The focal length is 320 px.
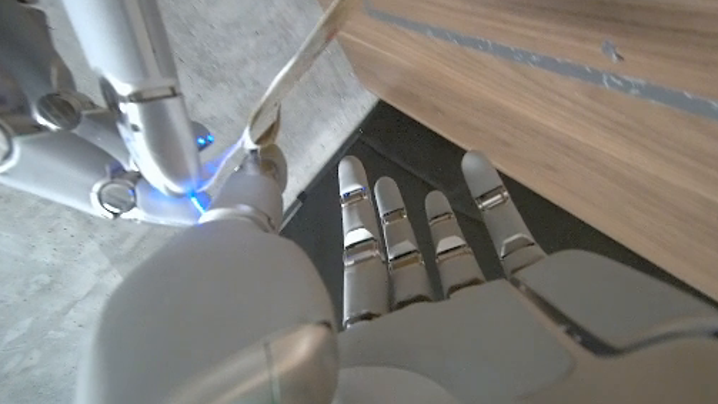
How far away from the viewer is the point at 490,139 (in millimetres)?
558

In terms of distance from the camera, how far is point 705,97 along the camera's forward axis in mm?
252

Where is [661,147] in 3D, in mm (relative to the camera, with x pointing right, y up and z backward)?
(299, 48, -310)

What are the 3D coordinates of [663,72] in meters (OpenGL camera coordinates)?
(0.254, 0.099, -0.267)

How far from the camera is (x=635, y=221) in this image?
0.40 meters

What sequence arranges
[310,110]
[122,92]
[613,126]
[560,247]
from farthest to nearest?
1. [310,110]
2. [560,247]
3. [613,126]
4. [122,92]

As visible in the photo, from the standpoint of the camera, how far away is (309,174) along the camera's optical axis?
91.6 cm

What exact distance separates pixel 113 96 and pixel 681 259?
0.56 meters

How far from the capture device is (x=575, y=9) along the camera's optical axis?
0.959 ft

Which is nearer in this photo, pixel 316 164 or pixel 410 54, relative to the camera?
pixel 410 54

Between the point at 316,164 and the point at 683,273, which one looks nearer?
the point at 683,273

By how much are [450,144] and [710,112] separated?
46.4cm

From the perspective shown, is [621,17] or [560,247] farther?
[560,247]

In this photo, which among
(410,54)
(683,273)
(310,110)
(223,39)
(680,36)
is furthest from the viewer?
(310,110)

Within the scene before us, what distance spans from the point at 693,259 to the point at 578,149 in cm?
17.8

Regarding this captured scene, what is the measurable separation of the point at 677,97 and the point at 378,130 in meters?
0.63

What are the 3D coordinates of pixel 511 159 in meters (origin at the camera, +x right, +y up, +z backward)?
(0.264, 0.066, -0.546)

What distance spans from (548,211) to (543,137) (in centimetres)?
14.8

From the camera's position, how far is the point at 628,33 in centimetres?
26.9

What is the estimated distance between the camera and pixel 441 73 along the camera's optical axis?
0.54 m

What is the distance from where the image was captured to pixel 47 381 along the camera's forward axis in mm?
814

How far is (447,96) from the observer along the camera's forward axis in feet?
1.89

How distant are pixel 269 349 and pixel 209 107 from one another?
790 millimetres
